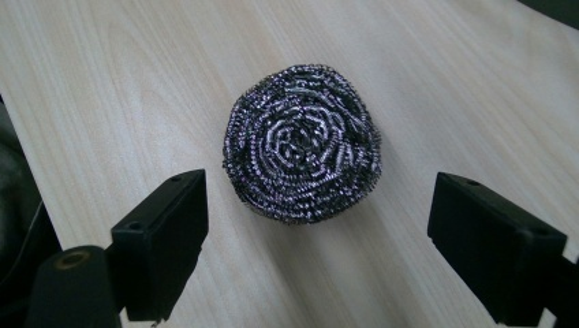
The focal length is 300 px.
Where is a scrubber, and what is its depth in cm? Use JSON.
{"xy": [302, 160], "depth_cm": 9.9}
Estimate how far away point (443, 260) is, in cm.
12.9
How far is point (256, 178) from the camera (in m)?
0.103
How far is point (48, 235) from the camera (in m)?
0.235
